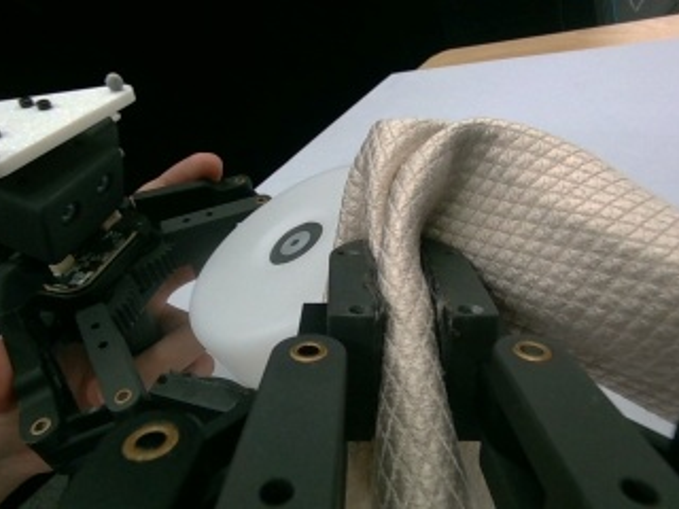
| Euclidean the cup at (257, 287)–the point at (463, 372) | 6.5 centimetres. |
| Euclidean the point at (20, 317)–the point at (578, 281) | 17.1 centimetres. |
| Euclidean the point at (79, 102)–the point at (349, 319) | 14.0 centimetres. |
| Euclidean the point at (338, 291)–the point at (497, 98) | 39.9 centimetres. |
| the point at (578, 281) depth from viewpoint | 8.7 centimetres. |
